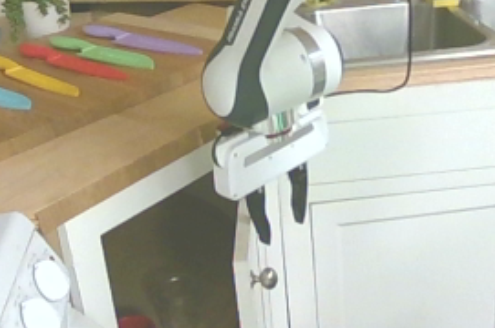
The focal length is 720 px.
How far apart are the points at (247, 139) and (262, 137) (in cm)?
2.6
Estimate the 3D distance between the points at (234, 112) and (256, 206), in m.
0.224
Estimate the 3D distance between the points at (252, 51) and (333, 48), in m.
0.137
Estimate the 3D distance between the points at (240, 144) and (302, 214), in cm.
18.8
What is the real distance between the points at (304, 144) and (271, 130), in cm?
9.2
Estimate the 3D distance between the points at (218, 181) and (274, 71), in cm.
21.0
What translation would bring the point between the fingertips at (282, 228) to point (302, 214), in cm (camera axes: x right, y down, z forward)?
3.0, -2.0, 1.1
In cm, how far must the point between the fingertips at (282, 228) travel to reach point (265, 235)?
4.6
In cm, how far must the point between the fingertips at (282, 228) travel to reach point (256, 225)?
5.3
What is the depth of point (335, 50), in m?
0.880
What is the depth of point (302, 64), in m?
0.852
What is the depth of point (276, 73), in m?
0.830
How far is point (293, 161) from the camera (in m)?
1.030
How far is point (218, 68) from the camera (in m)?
0.825
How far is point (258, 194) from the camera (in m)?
1.001
